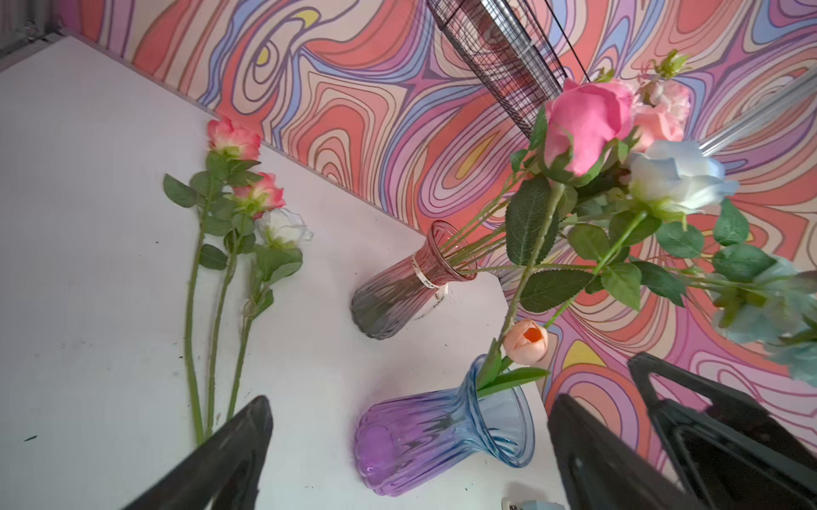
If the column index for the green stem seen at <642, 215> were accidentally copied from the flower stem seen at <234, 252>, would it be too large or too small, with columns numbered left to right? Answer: too small
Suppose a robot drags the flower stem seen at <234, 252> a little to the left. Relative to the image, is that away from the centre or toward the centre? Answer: away from the centre
